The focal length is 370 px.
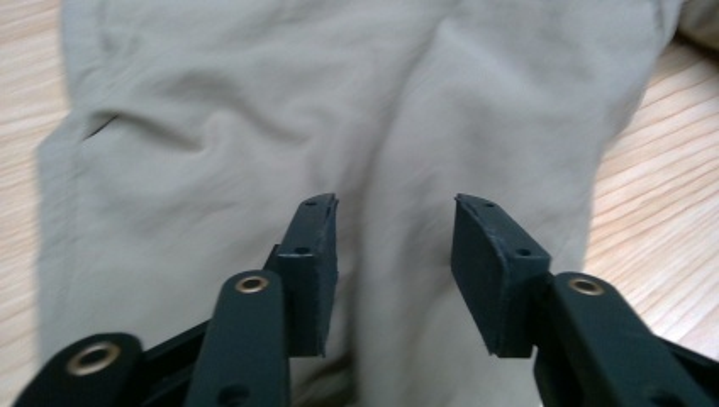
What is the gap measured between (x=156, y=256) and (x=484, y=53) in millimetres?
164

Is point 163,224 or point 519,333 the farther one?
point 163,224

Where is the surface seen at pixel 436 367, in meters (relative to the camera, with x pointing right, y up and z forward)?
(0.021, -0.045, 0.102)

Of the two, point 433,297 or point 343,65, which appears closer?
point 433,297

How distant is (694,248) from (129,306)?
0.675ft

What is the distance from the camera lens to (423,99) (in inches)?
6.35

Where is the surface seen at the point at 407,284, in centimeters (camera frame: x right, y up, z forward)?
(1.5, -2.6, 11.7)

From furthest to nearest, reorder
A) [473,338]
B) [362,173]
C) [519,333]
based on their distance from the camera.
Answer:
[362,173] → [473,338] → [519,333]

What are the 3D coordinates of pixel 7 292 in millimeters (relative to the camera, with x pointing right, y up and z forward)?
(-126, -32, 131)

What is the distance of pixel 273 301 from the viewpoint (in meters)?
0.064

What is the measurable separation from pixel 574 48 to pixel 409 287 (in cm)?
14.4

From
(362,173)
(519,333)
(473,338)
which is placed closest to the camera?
(519,333)

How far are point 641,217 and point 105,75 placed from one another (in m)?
0.243

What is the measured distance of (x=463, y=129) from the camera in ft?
0.512

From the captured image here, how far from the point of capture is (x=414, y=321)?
0.110 meters

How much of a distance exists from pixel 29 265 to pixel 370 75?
0.507 ft

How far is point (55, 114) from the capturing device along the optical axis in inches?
6.45

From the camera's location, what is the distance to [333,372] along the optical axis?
0.102m

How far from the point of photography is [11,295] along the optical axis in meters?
0.131

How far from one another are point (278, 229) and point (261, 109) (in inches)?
2.36

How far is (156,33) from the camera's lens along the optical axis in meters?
0.179

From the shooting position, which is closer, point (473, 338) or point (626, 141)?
point (473, 338)

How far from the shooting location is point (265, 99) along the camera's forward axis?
0.161m
